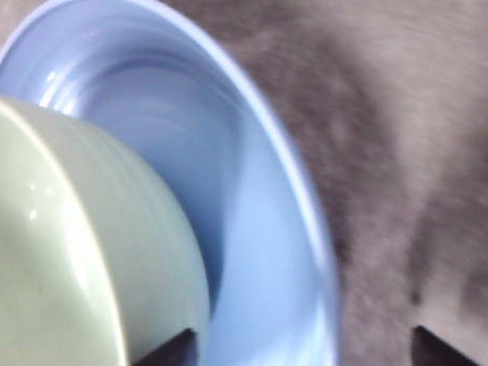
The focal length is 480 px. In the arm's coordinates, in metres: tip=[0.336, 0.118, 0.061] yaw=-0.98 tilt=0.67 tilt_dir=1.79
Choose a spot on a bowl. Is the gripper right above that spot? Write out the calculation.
Bowl: at (79, 266)
Where the gripper would land: (338, 326)
Gap right in the picture ≈ -0.124 m
Gap up in the picture ≈ 0.000 m
Picture right, in the arm's axes = (cos(yaw), sin(yaw)) = (cos(-0.98), sin(-0.98)) = (0.557, -0.830)
Picture up, in the arm's axes = (-sin(yaw), cos(yaw)) = (0.830, 0.557)
Move = gap right · picture right + gap up · picture up = -0.124 · (0.557, -0.830) + 0.000 · (0.830, 0.557) = (-0.069, 0.103) m
New position = tip + move = (0.336, 0.118) + (-0.069, 0.103) = (0.267, 0.221) m
Distance to move = √((-0.069)² + 0.103²) = 0.124 m
Lined up (within 0.02 m)? 0.124 ≥ 0.02, so no
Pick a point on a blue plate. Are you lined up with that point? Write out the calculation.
Blue plate: at (105, 56)
Where the gripper would land: (338, 326)
Gap right in the picture ≈ -0.101 m
Gap up in the picture ≈ 0.083 m
Picture right, in the arm's axes = (cos(yaw), sin(yaw)) = (cos(-0.98), sin(-0.98)) = (0.557, -0.830)
Picture up, in the arm's axes = (-sin(yaw), cos(yaw)) = (0.830, 0.557)
Move = gap right · picture right + gap up · picture up = -0.101 · (0.557, -0.830) + 0.083 · (0.830, 0.557) = (0.013, 0.130) m
New position = tip + move = (0.336, 0.118) + (0.013, 0.130) = (0.349, 0.248) m
Distance to move = √(0.013² + 0.130²) = 0.131 m
Lined up (within 0.02 m)? 0.131 ≥ 0.02, so no
